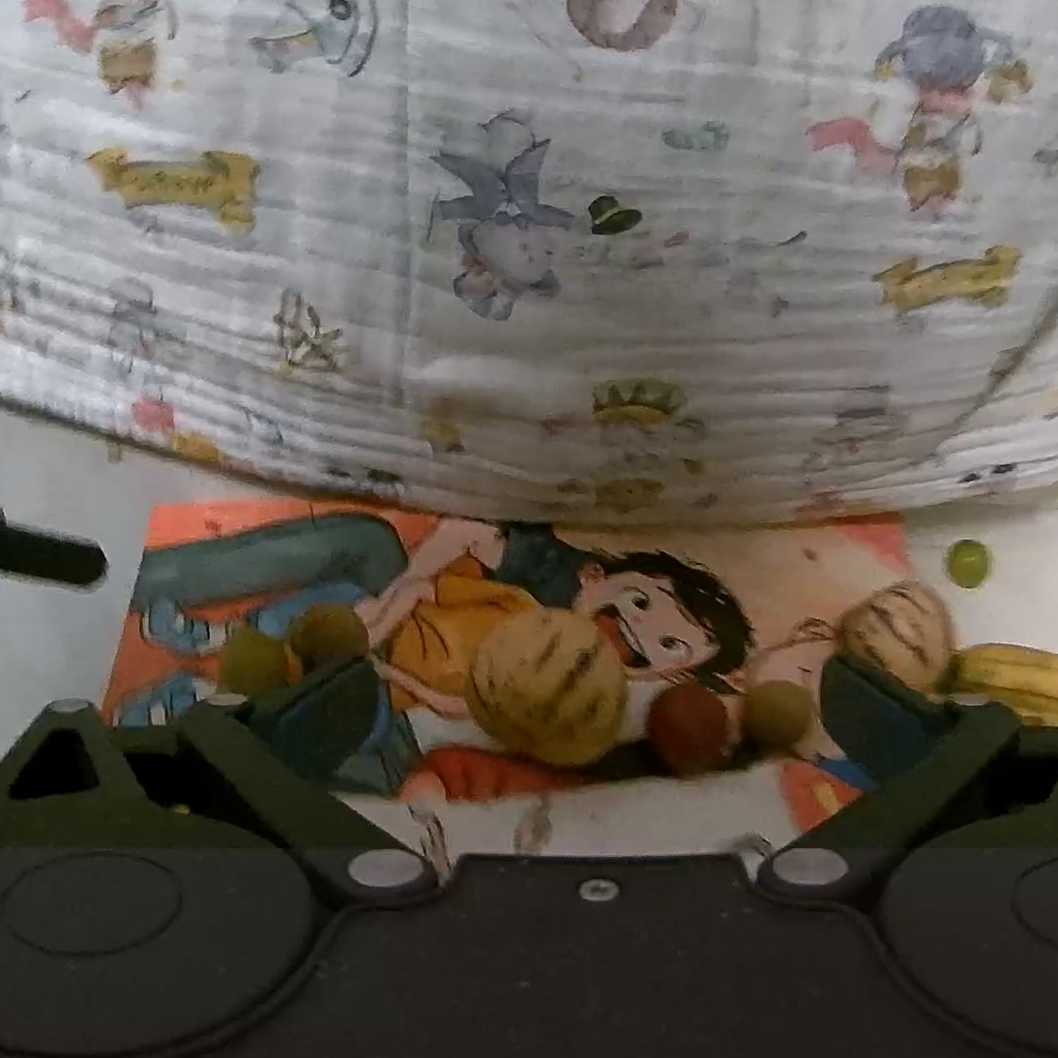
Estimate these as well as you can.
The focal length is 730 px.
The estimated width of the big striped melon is 5.3 centimetres.
